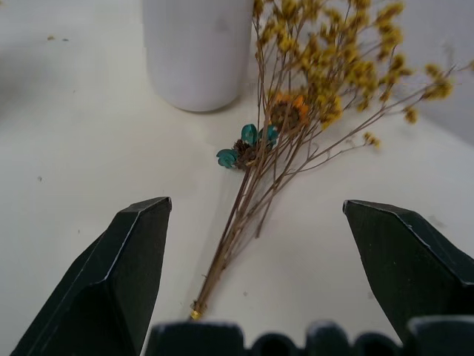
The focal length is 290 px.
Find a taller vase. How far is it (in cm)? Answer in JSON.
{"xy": [196, 38], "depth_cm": 18.6}
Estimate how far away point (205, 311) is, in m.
0.19
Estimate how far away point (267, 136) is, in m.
0.23
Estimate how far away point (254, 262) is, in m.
0.21
